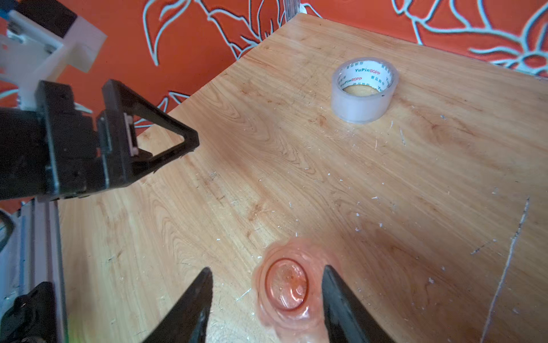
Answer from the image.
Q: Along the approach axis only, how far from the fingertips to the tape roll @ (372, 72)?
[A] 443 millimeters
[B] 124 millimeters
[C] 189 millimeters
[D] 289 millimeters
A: [D] 289 millimeters
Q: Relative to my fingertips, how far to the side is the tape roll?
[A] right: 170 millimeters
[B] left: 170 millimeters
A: [A] right: 170 millimeters
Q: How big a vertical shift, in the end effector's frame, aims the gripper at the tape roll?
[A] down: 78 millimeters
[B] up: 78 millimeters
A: [B] up: 78 millimeters
